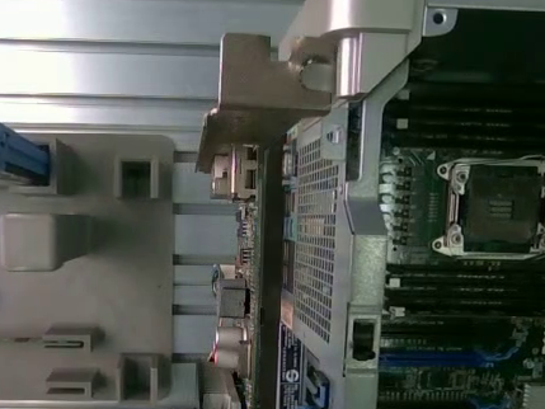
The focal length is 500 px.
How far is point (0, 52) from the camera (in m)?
0.374
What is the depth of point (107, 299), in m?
0.393
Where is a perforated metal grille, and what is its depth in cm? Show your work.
Position in the image: (316, 173)
Edges: (312, 330), (318, 139)
Span in the image = sqrt((318 - 312)^2 + (330 - 139)^2) = 191 px
Actual span: about 11.1 cm
Distance from the camera = focal length * actual span / span in the image = 500 * 11.1 / 191 = 29.1 cm
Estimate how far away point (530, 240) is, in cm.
38.0
